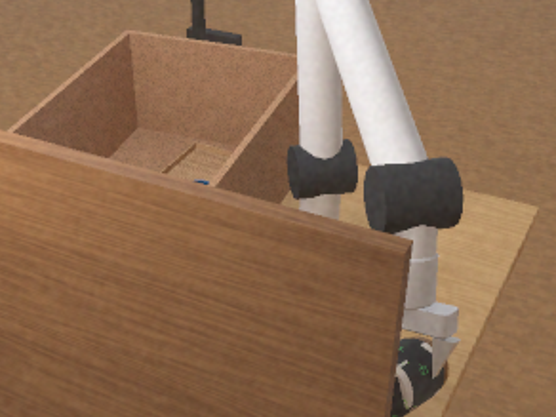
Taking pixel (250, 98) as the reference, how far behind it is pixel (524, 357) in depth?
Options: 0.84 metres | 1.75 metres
0.84 metres
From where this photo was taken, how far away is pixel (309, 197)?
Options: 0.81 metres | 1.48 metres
1.48 metres
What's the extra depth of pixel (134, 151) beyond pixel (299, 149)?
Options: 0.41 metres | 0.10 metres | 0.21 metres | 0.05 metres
0.41 metres
